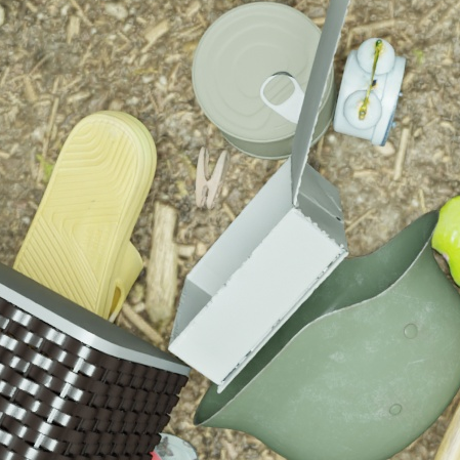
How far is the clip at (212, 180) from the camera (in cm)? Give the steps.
Edges: (220, 152), (210, 209)
Physical size across the view ≈ 5.5 cm
Size in pixels = √((220 − 210)² + (209 − 152)²) = 58 px
Focal length ≈ 940 px
Distance = focal length × physical size ÷ size in pixels = 940 × 5.5 ÷ 58 = 89.1 cm
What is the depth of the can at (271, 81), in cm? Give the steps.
Edges: (262, 2), (262, 159)
Physical size across the view ≈ 14.6 cm
Size in pixels = 159 − 2 = 157 px
Distance = focal length × physical size ÷ size in pixels = 940 × 14.6 ÷ 157 = 87.4 cm
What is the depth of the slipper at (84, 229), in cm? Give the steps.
Edges: (136, 117), (63, 296)
Physical size across the view ≈ 18.0 cm
Size in pixels = √((136 − 63)² + (296 − 117)²) = 193 px
Distance = focal length × physical size ÷ size in pixels = 940 × 18.0 ÷ 193 = 87.7 cm
